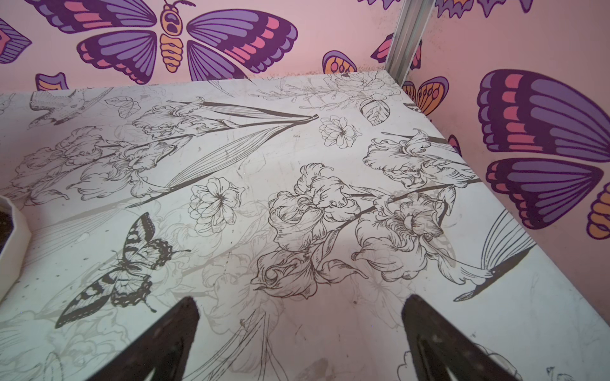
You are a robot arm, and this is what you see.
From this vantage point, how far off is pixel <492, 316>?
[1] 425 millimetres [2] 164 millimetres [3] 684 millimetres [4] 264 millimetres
2
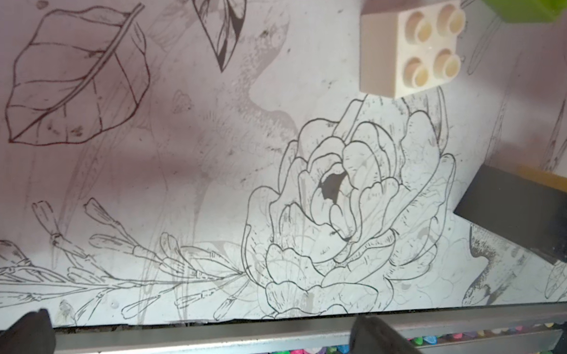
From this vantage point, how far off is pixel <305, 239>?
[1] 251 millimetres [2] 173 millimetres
2
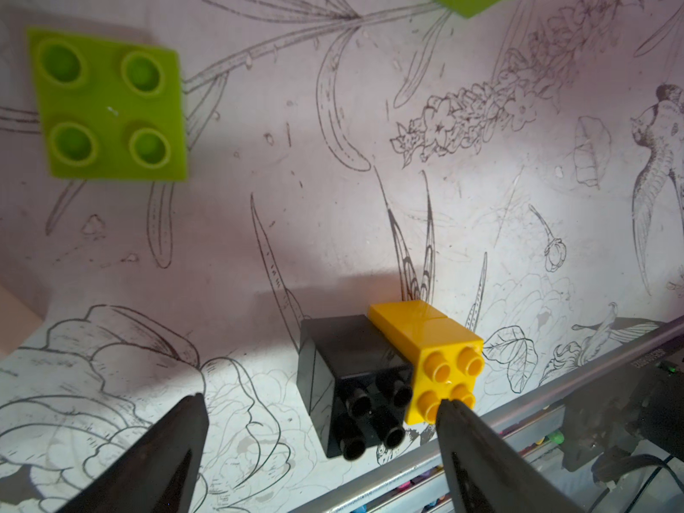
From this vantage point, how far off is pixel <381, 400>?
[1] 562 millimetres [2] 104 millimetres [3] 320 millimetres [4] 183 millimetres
2
